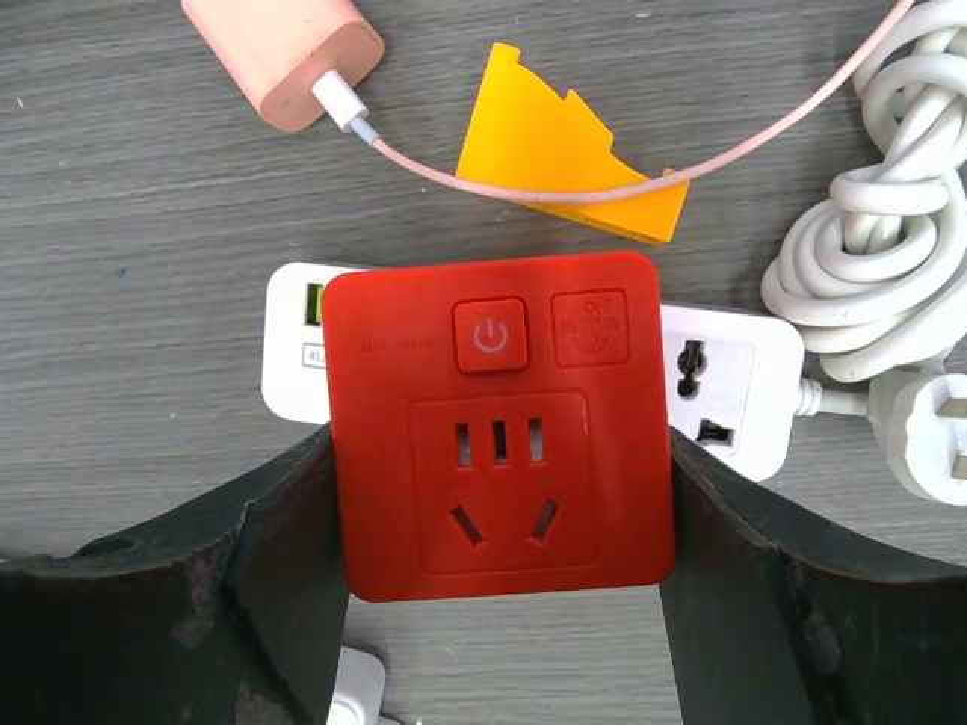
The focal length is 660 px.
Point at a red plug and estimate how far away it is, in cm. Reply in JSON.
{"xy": [497, 369], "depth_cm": 11.2}
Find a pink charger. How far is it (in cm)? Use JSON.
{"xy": [280, 41], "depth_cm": 18.5}
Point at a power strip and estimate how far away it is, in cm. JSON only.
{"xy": [733, 351], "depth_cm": 18.5}
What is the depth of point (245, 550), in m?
0.082
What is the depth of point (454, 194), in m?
0.216
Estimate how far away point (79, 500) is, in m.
0.245
